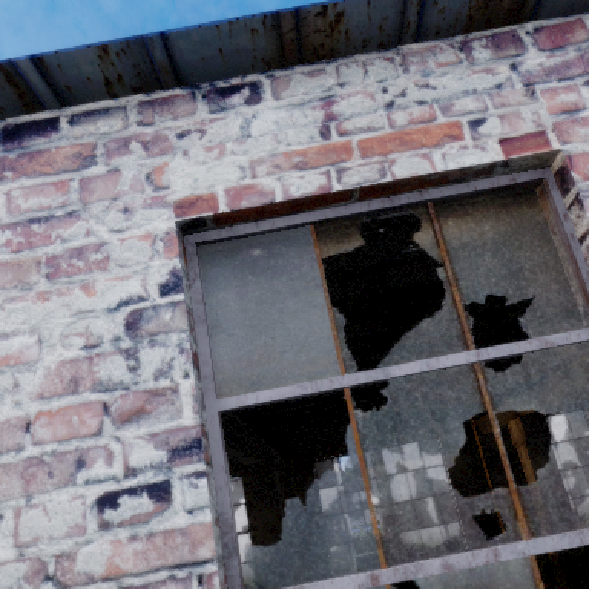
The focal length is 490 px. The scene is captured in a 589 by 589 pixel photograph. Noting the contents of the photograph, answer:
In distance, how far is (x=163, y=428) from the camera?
186 centimetres

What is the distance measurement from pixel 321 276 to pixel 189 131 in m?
1.88

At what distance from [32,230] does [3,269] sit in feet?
0.68

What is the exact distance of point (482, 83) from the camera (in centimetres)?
240

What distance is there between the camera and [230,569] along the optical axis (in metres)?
1.74

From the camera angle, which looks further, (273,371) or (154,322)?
(273,371)

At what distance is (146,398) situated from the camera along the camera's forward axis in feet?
6.29

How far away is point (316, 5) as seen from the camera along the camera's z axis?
229cm

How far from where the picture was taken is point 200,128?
243 cm

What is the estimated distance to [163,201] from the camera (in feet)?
7.48

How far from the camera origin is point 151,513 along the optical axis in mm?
1735

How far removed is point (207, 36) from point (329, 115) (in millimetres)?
612

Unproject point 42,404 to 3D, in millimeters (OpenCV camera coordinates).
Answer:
(-995, 444, 1942)

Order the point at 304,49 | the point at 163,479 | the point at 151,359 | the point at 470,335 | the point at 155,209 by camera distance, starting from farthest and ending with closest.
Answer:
the point at 470,335 → the point at 304,49 → the point at 155,209 → the point at 151,359 → the point at 163,479

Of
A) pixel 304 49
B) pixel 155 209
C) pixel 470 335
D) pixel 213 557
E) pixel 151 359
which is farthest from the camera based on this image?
pixel 470 335

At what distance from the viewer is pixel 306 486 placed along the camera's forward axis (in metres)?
13.1

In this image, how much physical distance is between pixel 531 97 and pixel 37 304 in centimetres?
237

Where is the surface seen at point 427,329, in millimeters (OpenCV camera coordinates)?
(1499, 413, 5464)

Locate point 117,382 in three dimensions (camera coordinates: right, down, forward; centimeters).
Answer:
(-70, 36, 195)

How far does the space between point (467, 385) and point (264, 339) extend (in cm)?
532

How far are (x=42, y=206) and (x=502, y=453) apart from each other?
13.4m

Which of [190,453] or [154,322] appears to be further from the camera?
[154,322]

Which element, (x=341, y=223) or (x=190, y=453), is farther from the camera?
(x=341, y=223)
